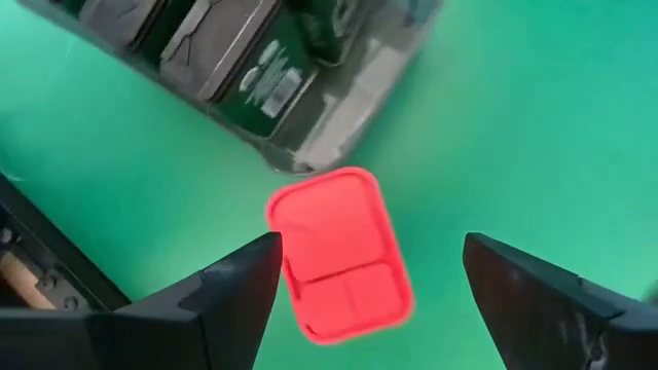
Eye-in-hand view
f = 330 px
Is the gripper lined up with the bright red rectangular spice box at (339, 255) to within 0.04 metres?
yes
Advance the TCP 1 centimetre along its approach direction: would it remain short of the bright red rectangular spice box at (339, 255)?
yes
